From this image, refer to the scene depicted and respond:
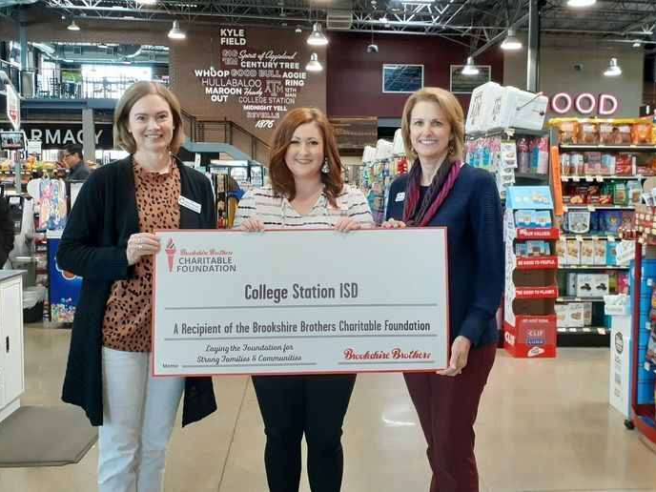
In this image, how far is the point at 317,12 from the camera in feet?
54.3

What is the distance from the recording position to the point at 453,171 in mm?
1917

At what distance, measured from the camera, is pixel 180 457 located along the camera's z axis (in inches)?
129

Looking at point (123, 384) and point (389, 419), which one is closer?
point (123, 384)

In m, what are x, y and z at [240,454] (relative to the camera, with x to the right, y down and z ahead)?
(-0.50, 1.21, 3.31)

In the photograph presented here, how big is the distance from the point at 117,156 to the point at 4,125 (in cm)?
368

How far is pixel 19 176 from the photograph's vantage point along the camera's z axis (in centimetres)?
731

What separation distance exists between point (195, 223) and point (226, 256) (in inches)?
7.4

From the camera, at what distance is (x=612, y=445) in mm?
3483

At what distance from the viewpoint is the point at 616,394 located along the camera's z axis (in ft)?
13.4

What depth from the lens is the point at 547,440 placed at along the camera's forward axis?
3560 millimetres

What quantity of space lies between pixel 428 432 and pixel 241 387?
2.75m

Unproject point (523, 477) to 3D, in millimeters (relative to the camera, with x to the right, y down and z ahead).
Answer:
(1041, 1229, 3050)

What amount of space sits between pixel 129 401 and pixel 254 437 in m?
1.79

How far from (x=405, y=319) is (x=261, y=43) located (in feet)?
54.8

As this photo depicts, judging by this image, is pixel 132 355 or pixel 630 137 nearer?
pixel 132 355

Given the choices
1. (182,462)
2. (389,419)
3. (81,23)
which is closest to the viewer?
(182,462)

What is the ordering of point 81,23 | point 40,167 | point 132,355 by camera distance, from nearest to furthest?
point 132,355 → point 40,167 → point 81,23

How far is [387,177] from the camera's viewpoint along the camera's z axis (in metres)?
9.72

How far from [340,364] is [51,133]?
14.9 metres

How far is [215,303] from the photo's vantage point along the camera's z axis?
75.6 inches

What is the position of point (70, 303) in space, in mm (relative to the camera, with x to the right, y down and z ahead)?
(-2919, 653, 6470)

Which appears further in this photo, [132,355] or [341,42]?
[341,42]
